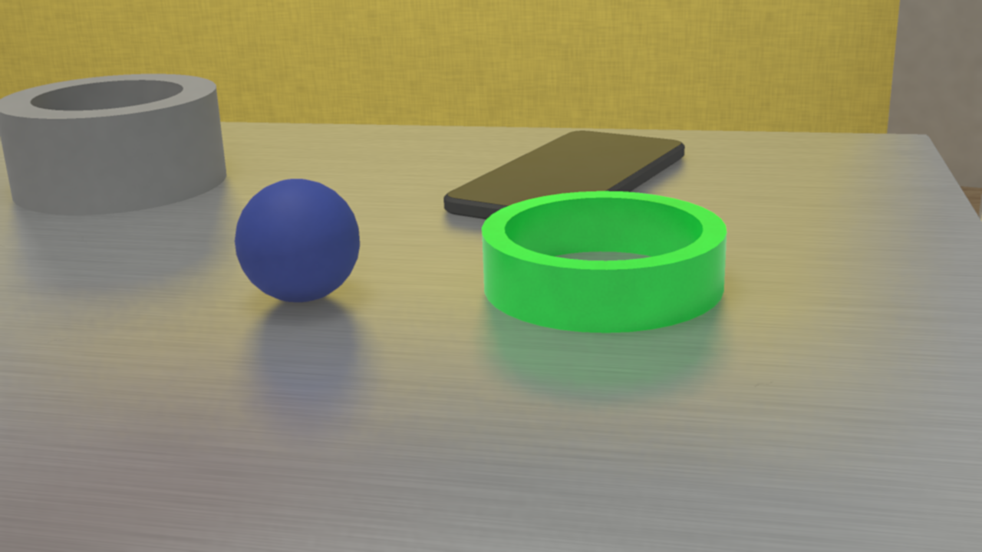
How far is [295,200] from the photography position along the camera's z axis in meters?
0.409

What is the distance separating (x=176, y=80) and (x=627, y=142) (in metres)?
0.249

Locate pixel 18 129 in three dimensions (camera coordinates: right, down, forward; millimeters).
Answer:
(-228, -71, 541)

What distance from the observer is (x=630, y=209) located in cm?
46.6

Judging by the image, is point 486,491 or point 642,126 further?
point 642,126

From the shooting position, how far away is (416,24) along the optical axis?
0.932 m

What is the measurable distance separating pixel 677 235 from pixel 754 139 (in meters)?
0.214

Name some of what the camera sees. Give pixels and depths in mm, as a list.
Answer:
- ball (297, 240): 405 mm
- phone (567, 171): 563 mm

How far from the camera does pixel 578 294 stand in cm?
39.3

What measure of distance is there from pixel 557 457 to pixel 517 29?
2.134 ft

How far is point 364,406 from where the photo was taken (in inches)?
13.79

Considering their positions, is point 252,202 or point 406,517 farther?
point 252,202

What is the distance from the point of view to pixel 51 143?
536 mm

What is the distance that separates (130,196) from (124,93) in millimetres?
98

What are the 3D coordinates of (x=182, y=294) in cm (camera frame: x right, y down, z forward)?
(-12.3, 0.7, 44.5)

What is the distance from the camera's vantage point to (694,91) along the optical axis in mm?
906

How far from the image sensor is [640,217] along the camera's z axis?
1.524 ft

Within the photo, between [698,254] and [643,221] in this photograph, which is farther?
[643,221]
